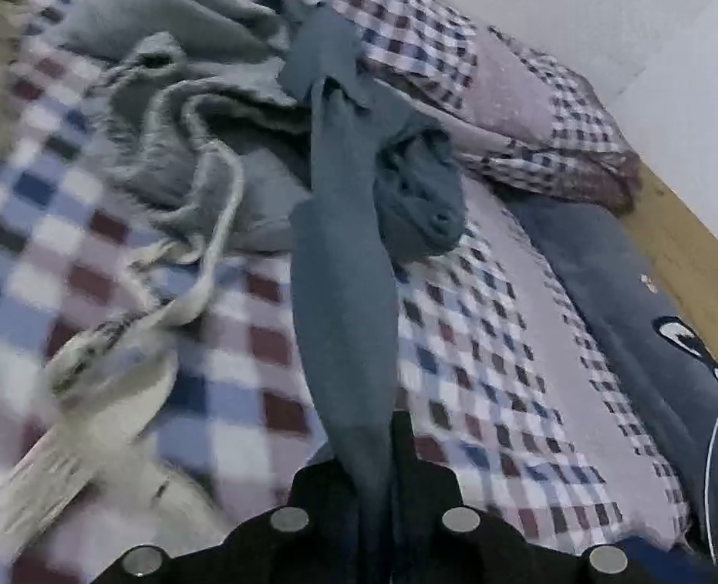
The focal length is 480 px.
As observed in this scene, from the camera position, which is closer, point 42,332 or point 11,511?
point 11,511

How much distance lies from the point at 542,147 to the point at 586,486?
793mm

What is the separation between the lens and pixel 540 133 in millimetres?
946

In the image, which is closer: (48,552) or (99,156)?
(48,552)

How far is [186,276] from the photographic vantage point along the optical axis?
248 millimetres

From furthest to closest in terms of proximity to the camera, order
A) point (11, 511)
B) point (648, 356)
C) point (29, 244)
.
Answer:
point (648, 356)
point (29, 244)
point (11, 511)

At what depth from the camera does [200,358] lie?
0.210 meters

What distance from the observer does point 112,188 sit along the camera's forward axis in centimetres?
25.6

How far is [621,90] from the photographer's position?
1427 millimetres

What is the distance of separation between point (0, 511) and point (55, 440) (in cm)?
3.3

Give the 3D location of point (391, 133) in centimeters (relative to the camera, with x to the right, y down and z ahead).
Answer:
(2.7, -13.5, 39.2)

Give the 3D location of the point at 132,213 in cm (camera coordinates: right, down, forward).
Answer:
(-13.3, -4.7, 25.5)

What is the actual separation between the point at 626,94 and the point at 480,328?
4.721ft

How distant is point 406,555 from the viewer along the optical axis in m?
0.073

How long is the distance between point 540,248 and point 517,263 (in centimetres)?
28.0

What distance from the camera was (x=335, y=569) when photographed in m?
0.070

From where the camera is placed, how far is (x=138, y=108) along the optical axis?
25.4 centimetres
